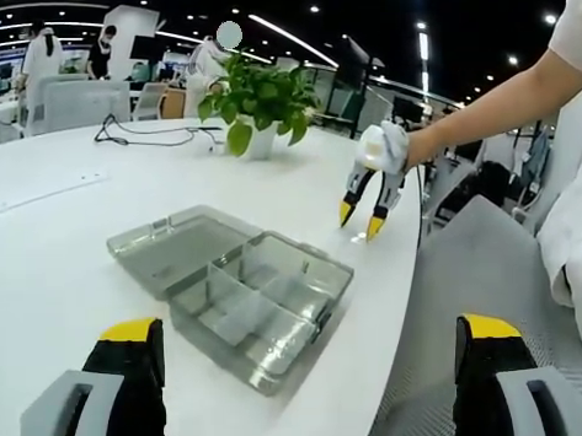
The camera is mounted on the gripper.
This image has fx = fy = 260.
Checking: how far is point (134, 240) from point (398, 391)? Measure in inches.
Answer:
12.9 inches
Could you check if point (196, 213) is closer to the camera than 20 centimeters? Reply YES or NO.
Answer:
NO
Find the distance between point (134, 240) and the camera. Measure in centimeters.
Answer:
26.6 centimeters
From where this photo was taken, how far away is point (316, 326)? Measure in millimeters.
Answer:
197 millimeters
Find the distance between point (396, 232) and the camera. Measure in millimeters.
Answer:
512 millimeters
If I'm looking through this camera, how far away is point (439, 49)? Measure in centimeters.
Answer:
335.9 centimeters
